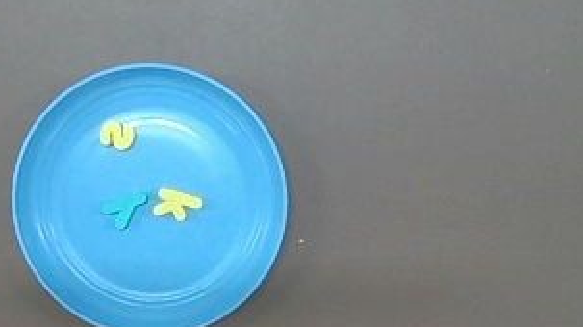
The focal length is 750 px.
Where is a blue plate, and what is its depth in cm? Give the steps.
Position in the image: (60, 268)
Edge pixels: (10, 201), (289, 201)
Span in the image = 289 - 10 = 279 px
True span ≈ 20.0 cm
Depth = focal length · true span / span in the image = 750 · 20.0 / 279 = 53.8 cm
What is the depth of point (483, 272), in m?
0.559
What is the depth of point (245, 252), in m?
0.549
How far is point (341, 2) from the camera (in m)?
0.537
